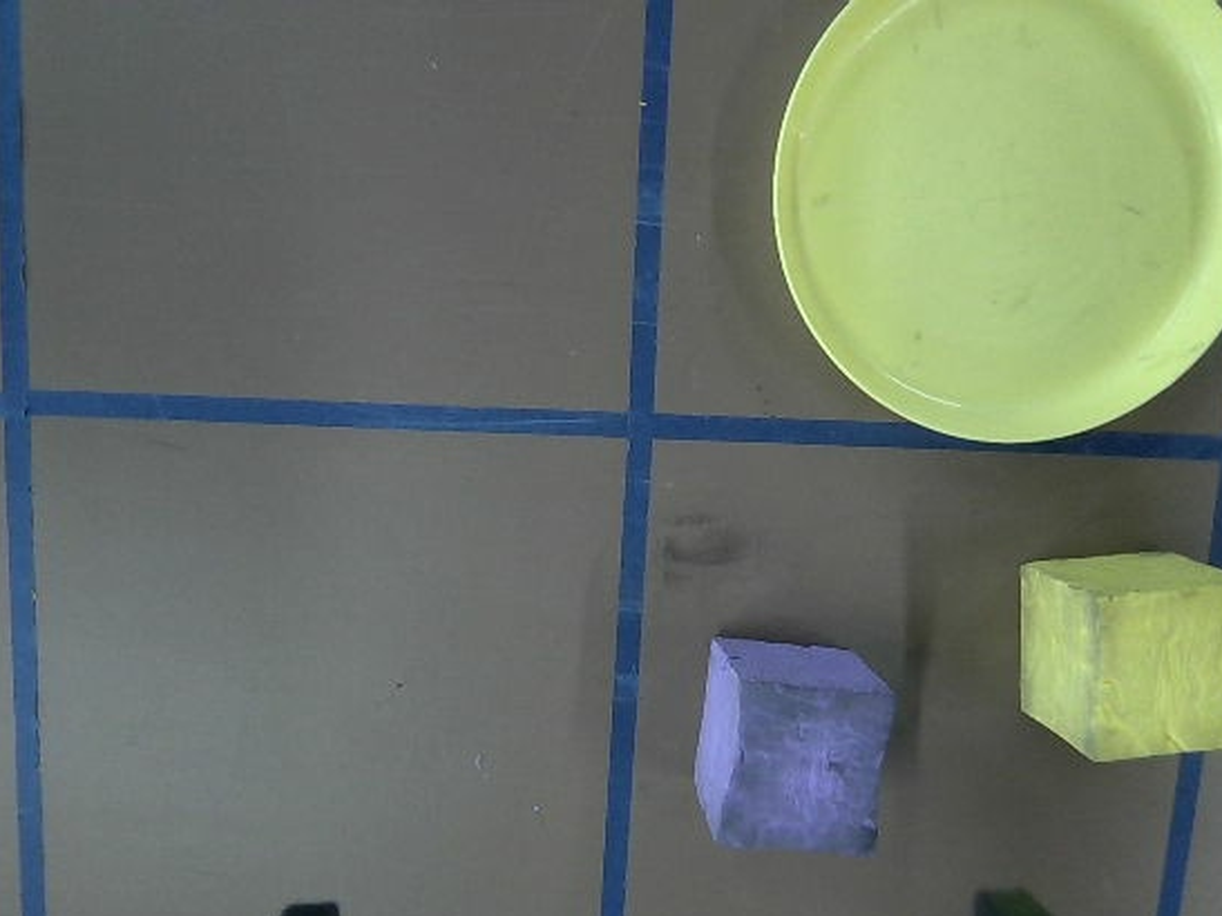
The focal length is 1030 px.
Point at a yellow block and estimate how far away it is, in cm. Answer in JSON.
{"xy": [1135, 653], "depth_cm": 36.6}
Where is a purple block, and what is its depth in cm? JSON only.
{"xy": [796, 745], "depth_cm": 37.0}
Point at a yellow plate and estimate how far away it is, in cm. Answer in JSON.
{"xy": [1017, 204], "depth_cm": 39.7}
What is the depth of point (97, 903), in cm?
43.9
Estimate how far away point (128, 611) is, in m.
0.419
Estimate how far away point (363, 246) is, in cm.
39.8
